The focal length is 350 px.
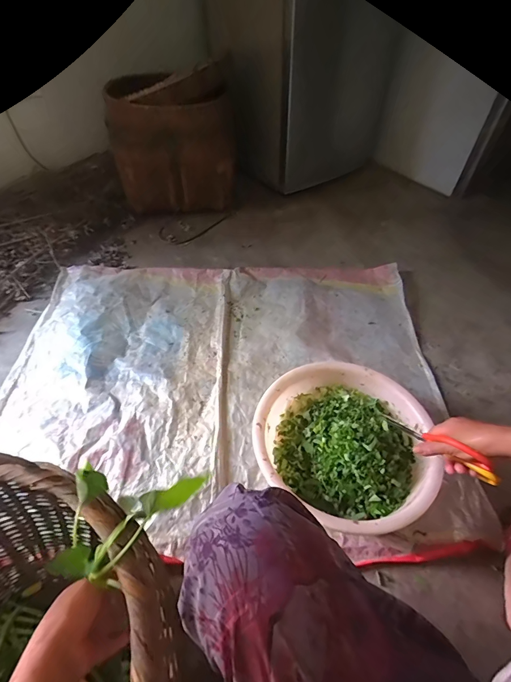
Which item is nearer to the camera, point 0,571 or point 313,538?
point 313,538

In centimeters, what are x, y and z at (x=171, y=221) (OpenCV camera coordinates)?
(-33.5, -47.8, 141.3)

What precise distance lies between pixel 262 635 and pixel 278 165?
1588 millimetres

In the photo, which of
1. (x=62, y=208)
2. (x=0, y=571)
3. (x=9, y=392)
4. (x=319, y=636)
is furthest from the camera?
(x=62, y=208)

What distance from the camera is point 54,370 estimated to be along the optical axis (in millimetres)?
933

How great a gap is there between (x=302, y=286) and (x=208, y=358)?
0.403 meters

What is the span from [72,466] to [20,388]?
0.289m

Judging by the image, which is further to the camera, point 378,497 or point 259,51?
point 259,51

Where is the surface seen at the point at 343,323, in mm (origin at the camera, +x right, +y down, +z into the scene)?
(268, -53, 1072)

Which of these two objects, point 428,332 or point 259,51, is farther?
point 259,51

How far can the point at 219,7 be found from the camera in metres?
1.310

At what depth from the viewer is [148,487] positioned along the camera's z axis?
0.746 meters

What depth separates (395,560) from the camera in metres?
0.679

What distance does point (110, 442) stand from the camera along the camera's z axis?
80.2cm

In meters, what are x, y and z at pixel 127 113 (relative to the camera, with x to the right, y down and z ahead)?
(-0.427, -0.761, 1.180)

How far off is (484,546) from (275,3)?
1.585 metres

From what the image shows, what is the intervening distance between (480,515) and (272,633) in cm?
68.4

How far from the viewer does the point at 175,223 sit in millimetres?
1415

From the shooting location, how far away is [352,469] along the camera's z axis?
68.0cm

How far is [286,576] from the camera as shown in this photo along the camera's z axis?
27.5cm

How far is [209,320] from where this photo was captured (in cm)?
106.1

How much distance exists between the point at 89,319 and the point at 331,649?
0.968m

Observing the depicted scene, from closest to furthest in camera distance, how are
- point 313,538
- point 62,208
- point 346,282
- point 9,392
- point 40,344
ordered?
point 313,538
point 9,392
point 40,344
point 346,282
point 62,208
